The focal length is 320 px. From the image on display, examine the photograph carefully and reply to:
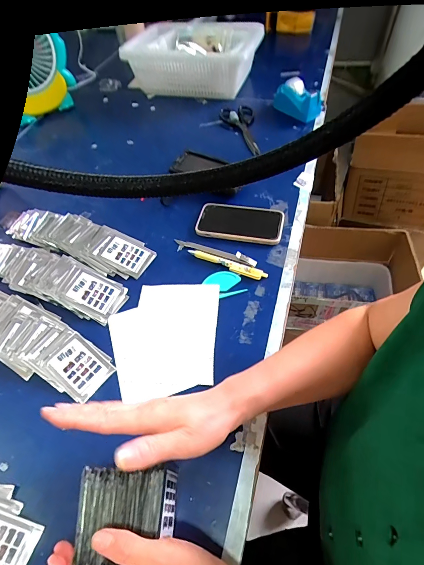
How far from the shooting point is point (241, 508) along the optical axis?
0.334m

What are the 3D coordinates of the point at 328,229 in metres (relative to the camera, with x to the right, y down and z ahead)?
(0.296, -0.134, 0.806)

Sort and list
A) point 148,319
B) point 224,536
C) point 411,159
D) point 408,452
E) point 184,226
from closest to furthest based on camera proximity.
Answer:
point 408,452, point 224,536, point 148,319, point 184,226, point 411,159

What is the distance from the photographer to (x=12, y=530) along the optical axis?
33.2 centimetres

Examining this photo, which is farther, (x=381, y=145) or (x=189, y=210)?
(x=381, y=145)

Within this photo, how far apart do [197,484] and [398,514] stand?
20.1 cm

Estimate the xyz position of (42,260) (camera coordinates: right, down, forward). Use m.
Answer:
(-0.289, -0.037, 0.538)

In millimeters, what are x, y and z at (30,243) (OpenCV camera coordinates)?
(-336, -72, 587)

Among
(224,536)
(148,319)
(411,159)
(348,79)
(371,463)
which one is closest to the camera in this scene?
(371,463)

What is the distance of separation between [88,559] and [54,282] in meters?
0.360

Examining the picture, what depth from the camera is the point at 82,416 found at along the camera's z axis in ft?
0.917

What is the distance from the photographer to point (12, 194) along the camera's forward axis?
28.19 inches

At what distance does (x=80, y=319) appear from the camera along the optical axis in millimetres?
486

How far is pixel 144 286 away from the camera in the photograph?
1.672 feet

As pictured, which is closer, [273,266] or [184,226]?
[273,266]

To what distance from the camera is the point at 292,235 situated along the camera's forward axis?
550 millimetres

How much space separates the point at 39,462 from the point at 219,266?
1.178 feet

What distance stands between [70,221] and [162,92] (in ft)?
1.811

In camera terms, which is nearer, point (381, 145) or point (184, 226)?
point (184, 226)

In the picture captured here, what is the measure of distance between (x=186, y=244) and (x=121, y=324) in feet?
0.585

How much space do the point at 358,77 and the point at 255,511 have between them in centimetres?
227.3

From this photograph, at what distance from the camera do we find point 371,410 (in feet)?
0.963

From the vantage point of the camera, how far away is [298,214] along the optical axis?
57.8cm
